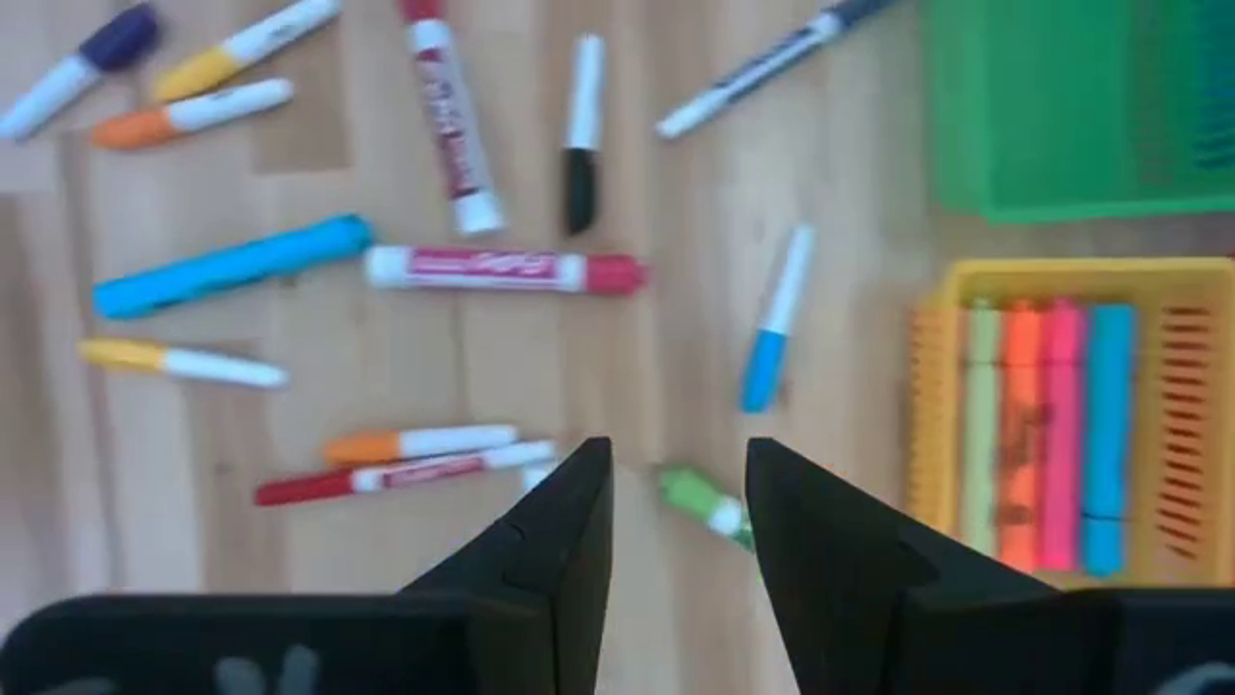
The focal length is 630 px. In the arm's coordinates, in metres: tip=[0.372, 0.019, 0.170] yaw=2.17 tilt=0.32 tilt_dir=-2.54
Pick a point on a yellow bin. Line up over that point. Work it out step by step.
Yellow bin: pixel (1042, 416)
Where the gripper would land: (643, 375)
Error right in the image ≈ 0.176 m
Error up in the image ≈ -0.016 m
Image right, in the arm's axes = (cos(yaw), sin(yaw)) = (cos(2.17), sin(2.17)) = (-0.564, 0.826)
Image up, in the arm's axes = (-sin(yaw), cos(yaw)) = (-0.826, -0.564)
Move = error right * image right + error up * image up = 0.176 * (-0.564, 0.826) + (-0.016) * (-0.826, -0.564) = (-0.086, 0.154) m
Target = tip + move = (0.372, 0.019) + (-0.086, 0.154) = (0.286, 0.173) m
Distance to move = sqrt((-0.086)^2 + 0.154^2) = 0.176 m
Already lined up (within 0.02 m)? 0.176 >= 0.02, so no
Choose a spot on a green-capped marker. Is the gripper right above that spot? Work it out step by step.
Green-capped marker: pixel (701, 504)
Where the gripper would land: (643, 375)
Error right in the image ≈ 0.026 m
Error up in the image ≈ -0.056 m
Image right, in the arm's axes = (cos(yaw), sin(yaw)) = (cos(2.17), sin(2.17)) = (-0.564, 0.826)
Image up, in the arm's axes = (-sin(yaw), cos(yaw)) = (-0.826, -0.564)
Move = error right * image right + error up * image up = 0.026 * (-0.564, 0.826) + (-0.056) * (-0.826, -0.564) = (0.032, 0.053) m
Target = tip + move = (0.372, 0.019) + (0.032, 0.053) = (0.404, 0.072) m
Distance to move = sqrt(0.032^2 + 0.053^2) = 0.062 m
Lined up (within 0.02 m)? 0.062 >= 0.02, so no
